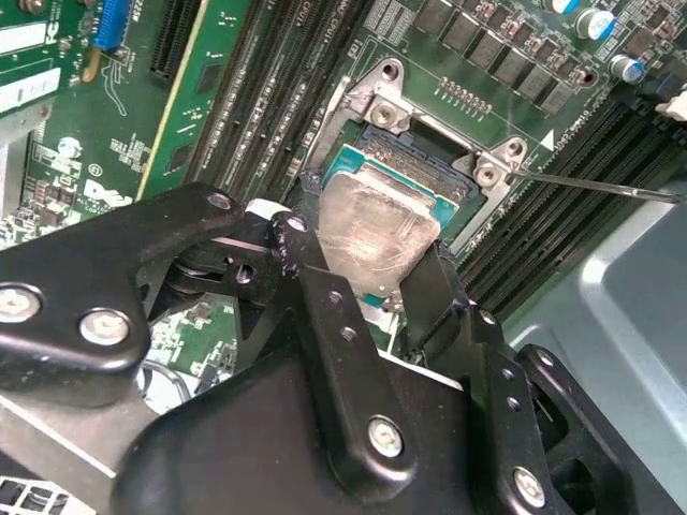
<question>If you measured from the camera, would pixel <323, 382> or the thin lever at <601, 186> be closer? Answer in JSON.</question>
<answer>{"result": "pixel <323, 382>"}</answer>
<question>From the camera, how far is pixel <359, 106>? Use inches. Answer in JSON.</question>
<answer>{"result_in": 6.0}</answer>
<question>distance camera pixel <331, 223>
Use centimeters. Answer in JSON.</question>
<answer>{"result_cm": 14.3}</answer>
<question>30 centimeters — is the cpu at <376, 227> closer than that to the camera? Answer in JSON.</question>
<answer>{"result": true}</answer>
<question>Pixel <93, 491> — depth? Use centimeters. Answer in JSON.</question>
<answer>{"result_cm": 5.4}</answer>
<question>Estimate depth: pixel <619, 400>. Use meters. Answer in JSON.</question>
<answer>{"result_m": 0.152}</answer>
